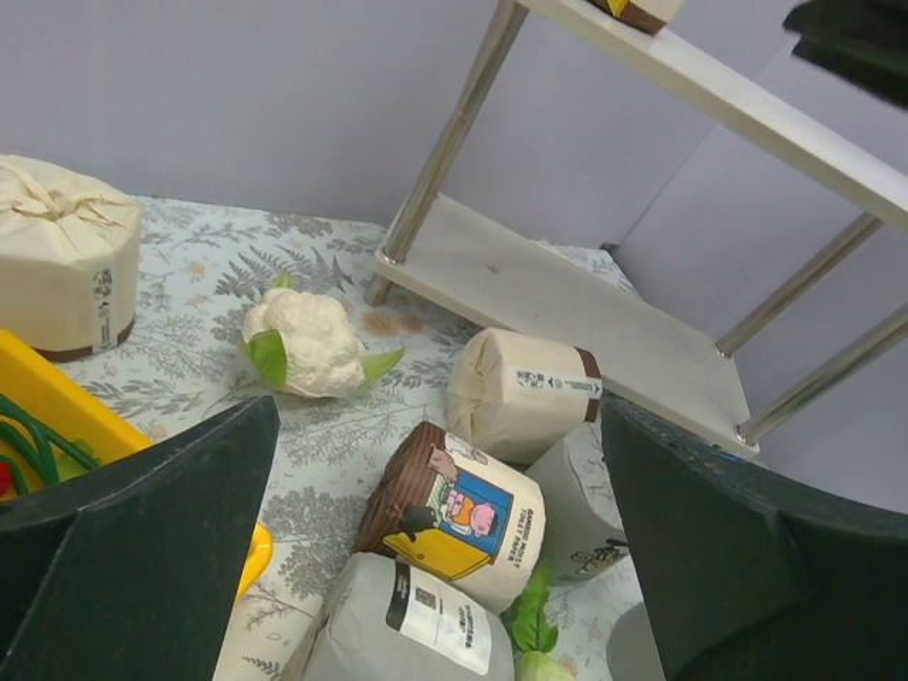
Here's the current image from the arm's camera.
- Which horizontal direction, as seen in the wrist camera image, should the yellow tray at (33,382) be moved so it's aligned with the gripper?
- right
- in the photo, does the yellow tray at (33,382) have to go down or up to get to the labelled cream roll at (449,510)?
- down
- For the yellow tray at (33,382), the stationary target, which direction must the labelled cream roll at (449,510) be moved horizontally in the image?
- left
